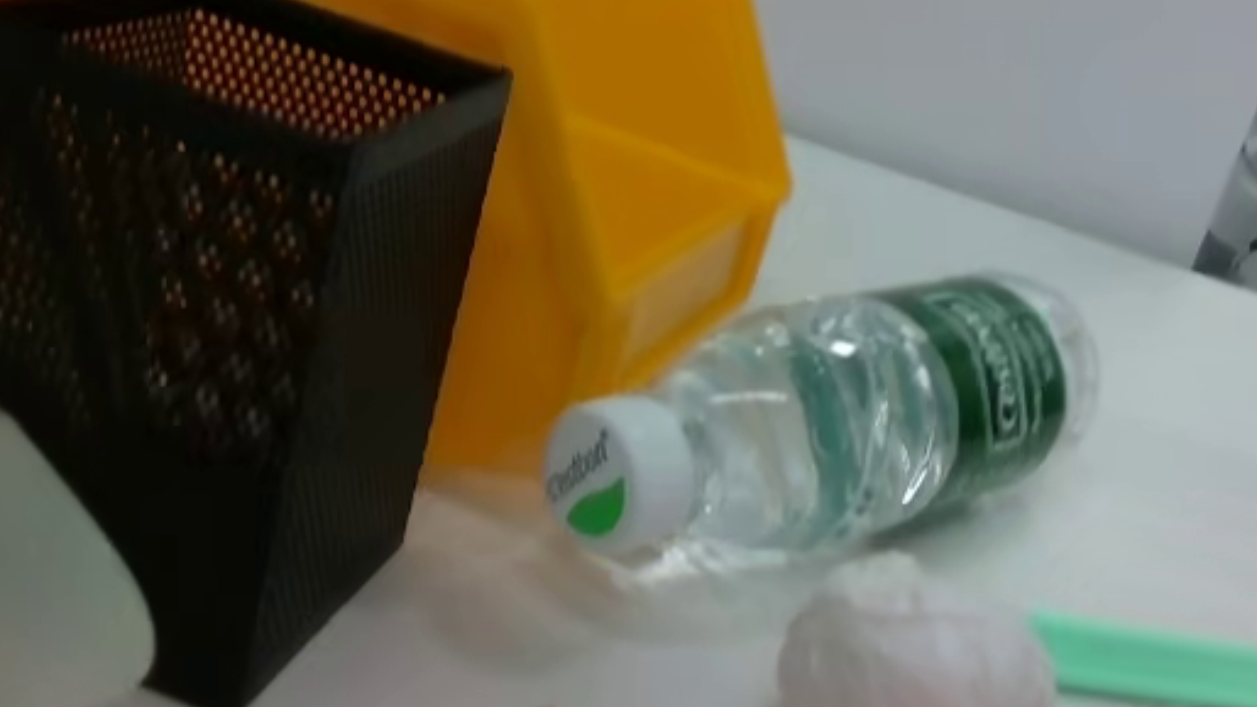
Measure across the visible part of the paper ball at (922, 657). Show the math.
Actual size ≈ 4.8 cm
Opposite edges: (779, 693), (1031, 631)
Size in pixels = √((1031 − 779)² + (693 − 631)²) = 260 px
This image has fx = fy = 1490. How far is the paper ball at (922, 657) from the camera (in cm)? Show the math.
Distance from the camera = focal length × actual size / size in pixels = 1490 × 4.8 / 260 = 27.5 cm
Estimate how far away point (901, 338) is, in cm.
36.2
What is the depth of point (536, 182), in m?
0.315
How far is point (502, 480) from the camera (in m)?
0.362
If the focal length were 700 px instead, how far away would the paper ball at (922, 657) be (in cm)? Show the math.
Distance from the camera = focal length × actual size / size in pixels = 700 × 4.8 / 260 = 12.9 cm
